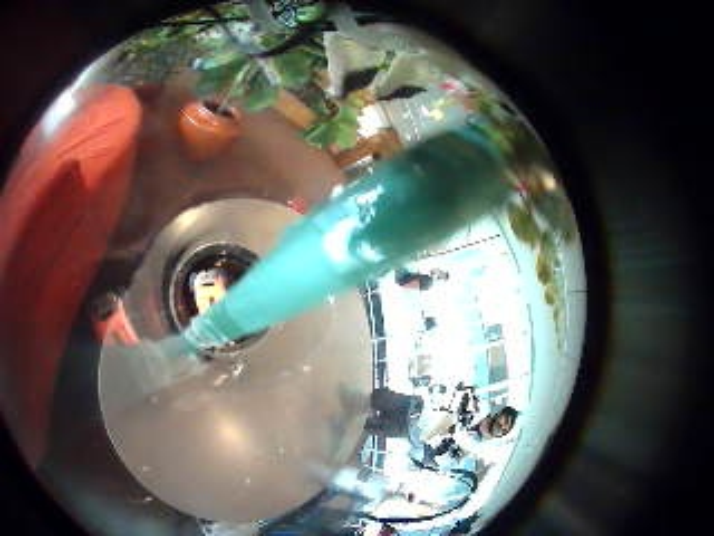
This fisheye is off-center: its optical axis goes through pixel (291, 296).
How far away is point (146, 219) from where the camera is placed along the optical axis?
197 mm

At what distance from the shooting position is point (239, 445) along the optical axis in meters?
0.21

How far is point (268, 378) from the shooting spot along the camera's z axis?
0.29 m

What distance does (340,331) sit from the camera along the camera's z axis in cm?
51.3

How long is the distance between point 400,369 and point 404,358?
224mm

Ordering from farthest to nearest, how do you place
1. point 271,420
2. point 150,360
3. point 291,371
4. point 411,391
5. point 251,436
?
point 411,391 > point 291,371 > point 271,420 > point 251,436 > point 150,360

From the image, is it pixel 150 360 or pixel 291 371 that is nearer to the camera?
pixel 150 360

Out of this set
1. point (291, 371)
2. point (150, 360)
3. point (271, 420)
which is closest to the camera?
point (150, 360)

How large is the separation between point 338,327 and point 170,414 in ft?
1.54

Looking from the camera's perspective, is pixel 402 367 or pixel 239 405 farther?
pixel 402 367

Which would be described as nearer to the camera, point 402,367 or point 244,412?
point 244,412

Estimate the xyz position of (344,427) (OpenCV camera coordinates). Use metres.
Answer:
(0.168, 0.400, 0.415)

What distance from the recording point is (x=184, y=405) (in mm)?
179

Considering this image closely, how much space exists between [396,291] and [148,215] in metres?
3.67

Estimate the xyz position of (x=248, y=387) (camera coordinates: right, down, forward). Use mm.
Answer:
(-70, 153, 258)

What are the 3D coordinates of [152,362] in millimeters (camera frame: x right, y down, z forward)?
(-177, 85, 168)

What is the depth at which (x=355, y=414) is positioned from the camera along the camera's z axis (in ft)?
1.56

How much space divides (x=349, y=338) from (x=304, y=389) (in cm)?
27.1

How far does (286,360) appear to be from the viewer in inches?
13.08

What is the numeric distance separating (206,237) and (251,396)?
0.29m

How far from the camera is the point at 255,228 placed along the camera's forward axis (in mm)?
358

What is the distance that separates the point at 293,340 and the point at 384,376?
3285 millimetres

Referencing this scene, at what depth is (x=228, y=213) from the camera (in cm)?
31.4
